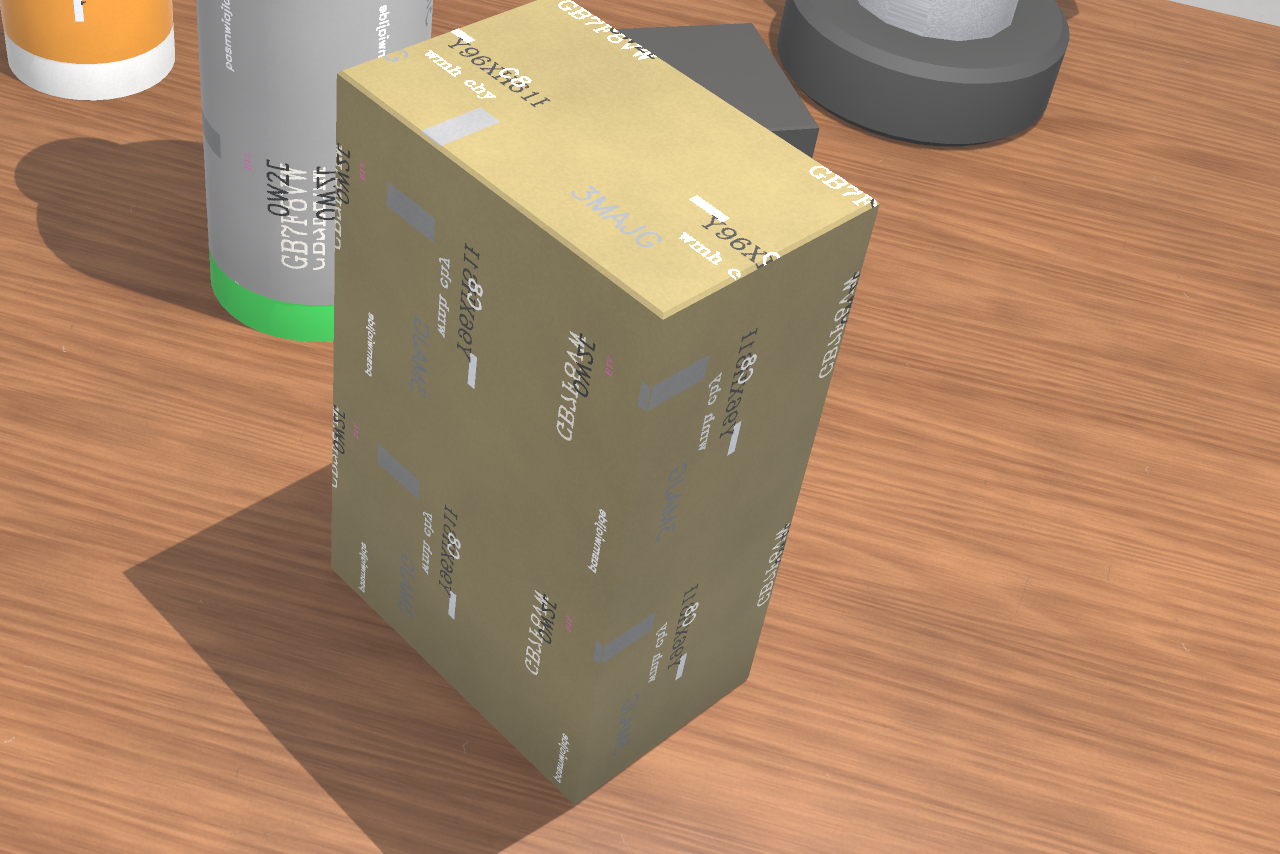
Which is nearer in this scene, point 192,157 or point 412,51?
point 412,51

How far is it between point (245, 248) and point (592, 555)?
20.0 cm

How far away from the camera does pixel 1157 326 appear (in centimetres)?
59.9

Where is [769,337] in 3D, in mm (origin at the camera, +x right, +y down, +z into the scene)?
(27, -18, 353)

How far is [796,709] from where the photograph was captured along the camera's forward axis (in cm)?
45.6

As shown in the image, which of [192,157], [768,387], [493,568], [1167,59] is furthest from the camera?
[1167,59]

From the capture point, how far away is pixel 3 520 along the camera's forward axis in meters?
0.467

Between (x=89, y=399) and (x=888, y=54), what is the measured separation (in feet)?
1.041

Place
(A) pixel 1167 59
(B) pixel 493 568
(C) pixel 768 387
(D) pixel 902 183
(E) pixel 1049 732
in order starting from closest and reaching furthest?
(C) pixel 768 387 → (B) pixel 493 568 → (E) pixel 1049 732 → (D) pixel 902 183 → (A) pixel 1167 59

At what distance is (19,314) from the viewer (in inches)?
20.76

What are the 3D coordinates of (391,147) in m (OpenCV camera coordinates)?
(-0.052, -0.058, 0.359)

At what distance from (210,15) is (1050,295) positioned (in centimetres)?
30.1

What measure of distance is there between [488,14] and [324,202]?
219mm

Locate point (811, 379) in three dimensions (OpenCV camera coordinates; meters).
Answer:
(0.038, -0.010, 0.379)

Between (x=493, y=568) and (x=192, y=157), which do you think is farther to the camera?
(x=192, y=157)

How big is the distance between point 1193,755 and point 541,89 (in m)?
0.252

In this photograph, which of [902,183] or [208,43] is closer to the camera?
[208,43]

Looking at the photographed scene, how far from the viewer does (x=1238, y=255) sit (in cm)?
63.7

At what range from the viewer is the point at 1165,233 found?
641mm

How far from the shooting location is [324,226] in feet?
1.659

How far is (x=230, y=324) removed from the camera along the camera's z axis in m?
0.537

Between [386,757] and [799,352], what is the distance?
15.1 centimetres

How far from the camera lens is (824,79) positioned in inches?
26.03
